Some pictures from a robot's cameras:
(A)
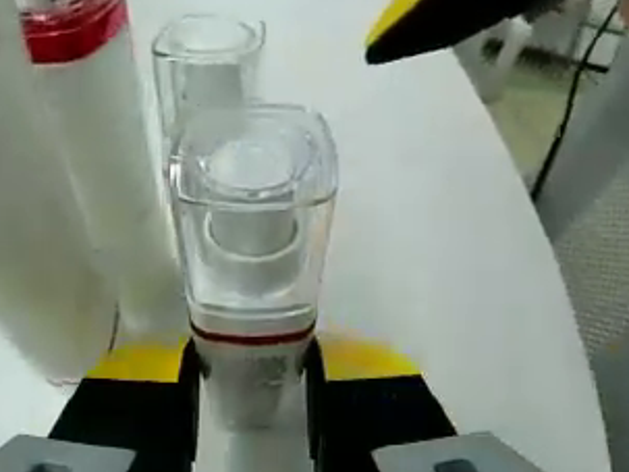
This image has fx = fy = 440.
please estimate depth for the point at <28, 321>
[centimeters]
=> 9.2 cm.
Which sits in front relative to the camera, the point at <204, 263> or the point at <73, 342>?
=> The point at <204, 263>.
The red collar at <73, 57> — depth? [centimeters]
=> 9.3 cm.
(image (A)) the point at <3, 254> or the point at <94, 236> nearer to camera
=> The point at <3, 254>.
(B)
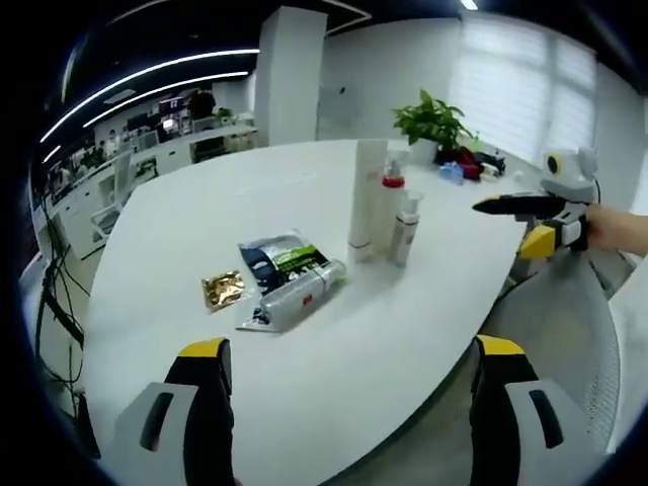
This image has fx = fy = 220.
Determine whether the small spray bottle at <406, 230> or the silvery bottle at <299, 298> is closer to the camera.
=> The silvery bottle.
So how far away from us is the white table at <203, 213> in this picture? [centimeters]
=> 43.3 cm.
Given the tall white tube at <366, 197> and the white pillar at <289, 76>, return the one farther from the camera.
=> The white pillar.
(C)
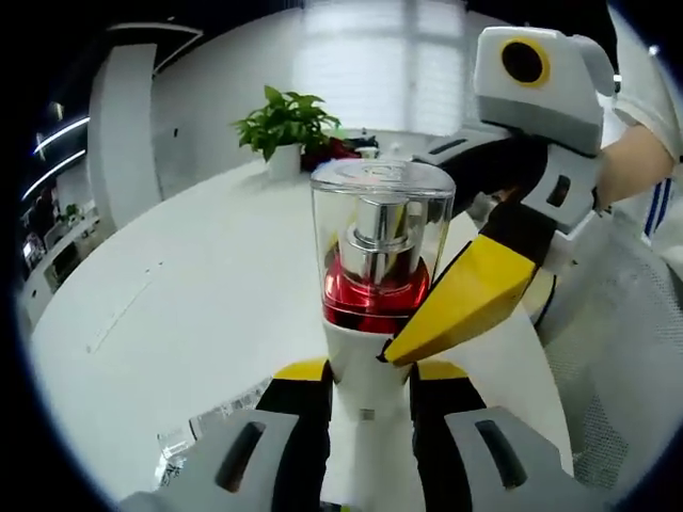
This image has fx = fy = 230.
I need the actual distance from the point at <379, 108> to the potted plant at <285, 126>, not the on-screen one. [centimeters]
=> 149.7 cm.
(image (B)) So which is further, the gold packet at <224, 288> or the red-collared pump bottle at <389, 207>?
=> The red-collared pump bottle.
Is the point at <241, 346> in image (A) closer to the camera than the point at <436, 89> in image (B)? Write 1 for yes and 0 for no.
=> 1
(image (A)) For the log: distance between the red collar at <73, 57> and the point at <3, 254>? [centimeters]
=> 5.4 cm.
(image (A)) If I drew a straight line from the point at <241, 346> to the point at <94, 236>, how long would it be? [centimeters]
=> 7.1 cm.
